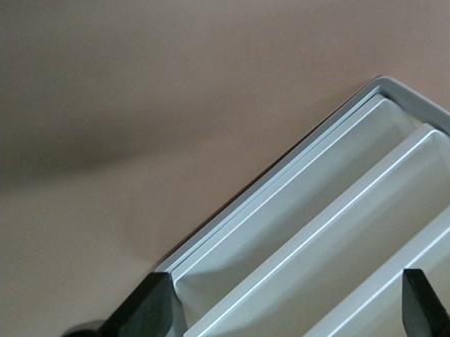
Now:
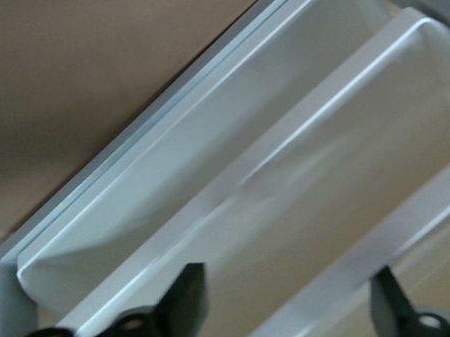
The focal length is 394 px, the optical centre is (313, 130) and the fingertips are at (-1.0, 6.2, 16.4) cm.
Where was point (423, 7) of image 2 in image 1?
[433, 123]
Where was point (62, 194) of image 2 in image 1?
[203, 232]
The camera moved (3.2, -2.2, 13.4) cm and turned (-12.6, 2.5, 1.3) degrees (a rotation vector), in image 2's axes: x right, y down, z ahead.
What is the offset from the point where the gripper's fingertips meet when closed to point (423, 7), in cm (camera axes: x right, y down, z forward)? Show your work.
In image 1: (433, 123)
Lens distortion: small
With the camera's turn undone = (433, 123) rotated by (12.6, -2.5, -1.3) degrees = (416, 33)
Disparity in y = 33 - 7 = 26 px
Pixels from centre = 33 - 130 = -97 px
Depth = (focal length * move down - pixels from centre * move ahead) / disparity = (394 * (-2.2) - (-97) * 13.4) / 26 = (-866.8 - (-1299.8)) / 26 = 433 / 26 = 16.7 cm
Right of the camera = (x - centre x) * depth / focal length = (423 - 313) * 16.7 / 394 = 4.7 cm
Down from the camera = (y - centre y) * depth / focal length = (7 - 130) * 16.7 / 394 = -5.2 cm
Offset = (right, down, depth) - fingertips = (4.7, -5.2, 16.7) - (-1.0, 6.2, 16.4) = (5.7, -11.4, 0.3) cm
Would closing now pinch that exact spot? no
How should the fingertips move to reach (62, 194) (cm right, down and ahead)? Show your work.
In image 1: (203, 232)
Lens distortion: small
With the camera's turn undone = (203, 232) rotated by (12.6, -2.5, -1.3) degrees = (189, 146)
Disparity in x = 189 - 62 = 127 px
Pixels from centre = 189 - 313 = -124 px
Depth = (focal length * move right - pixels from centre * move ahead) / disparity = (394 * 3.2 - (-124) * 13.4) / 127 = (1260.8 - (-1661.6)) / 127 = 2922.4 / 127 = 23.0 cm
Right of the camera ~ -14.8 cm
Down from the camera ~ 3.8 cm
Offset = (right, down, depth) - fingertips = (-14.8, 3.8, 23.0) - (-1.0, 6.2, 16.4) = (-13.8, -2.4, 6.6) cm
Would closing now pinch that exact spot? no
